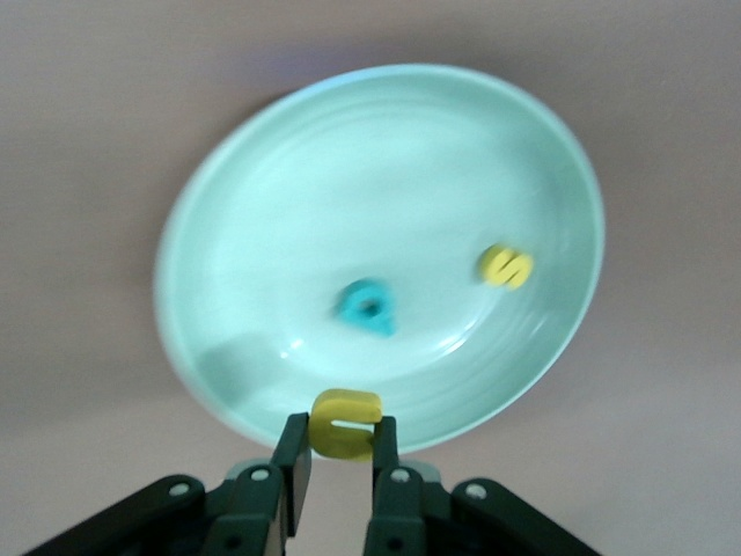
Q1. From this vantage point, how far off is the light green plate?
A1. Close to 20.9 cm.

